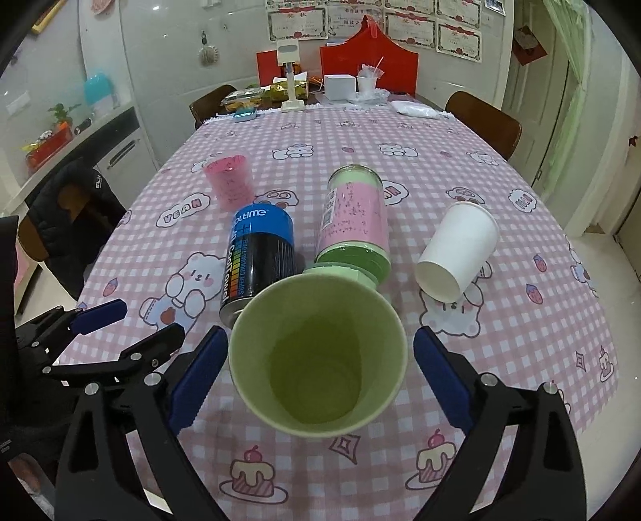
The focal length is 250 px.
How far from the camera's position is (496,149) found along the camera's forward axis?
580 mm

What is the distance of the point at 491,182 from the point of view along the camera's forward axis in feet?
1.235

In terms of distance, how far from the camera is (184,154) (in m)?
0.491

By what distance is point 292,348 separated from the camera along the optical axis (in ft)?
0.533

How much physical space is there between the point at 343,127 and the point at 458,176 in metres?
0.296

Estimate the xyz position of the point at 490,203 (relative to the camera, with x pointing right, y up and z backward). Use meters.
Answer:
(0.284, 0.094, -0.332)

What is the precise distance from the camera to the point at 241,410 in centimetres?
16.9

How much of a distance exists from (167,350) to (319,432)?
10.3 cm

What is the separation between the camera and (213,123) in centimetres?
63.2

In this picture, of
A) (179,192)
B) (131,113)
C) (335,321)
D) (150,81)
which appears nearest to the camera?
(335,321)

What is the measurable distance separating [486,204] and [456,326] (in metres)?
0.241

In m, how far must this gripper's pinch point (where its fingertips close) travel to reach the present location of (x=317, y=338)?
0.041

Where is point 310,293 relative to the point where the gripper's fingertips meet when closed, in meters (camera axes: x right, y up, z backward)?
(-0.006, 0.019, -0.003)

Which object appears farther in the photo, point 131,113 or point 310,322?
point 131,113

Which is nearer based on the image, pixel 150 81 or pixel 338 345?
pixel 338 345

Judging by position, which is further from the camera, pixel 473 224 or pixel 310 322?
pixel 473 224

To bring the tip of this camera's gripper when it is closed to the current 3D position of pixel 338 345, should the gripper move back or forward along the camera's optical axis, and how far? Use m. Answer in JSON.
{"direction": "forward", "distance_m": 0.039}

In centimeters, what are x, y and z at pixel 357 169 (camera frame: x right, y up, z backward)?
(4.3, 10.3, -26.5)

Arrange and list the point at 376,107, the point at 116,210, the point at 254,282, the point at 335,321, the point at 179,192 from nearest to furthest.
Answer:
the point at 335,321 → the point at 254,282 → the point at 179,192 → the point at 376,107 → the point at 116,210

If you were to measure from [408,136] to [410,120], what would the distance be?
14.7 centimetres

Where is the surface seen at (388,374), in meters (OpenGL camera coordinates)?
(0.033, -0.054, -0.106)

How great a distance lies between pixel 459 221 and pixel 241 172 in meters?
0.263

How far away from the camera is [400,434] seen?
152 millimetres

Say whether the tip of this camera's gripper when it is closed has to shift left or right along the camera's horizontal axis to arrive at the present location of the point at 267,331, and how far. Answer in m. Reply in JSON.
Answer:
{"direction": "left", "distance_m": 0.030}

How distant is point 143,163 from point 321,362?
155.3 centimetres

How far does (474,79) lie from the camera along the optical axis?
2.937 ft

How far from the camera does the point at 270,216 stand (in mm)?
226
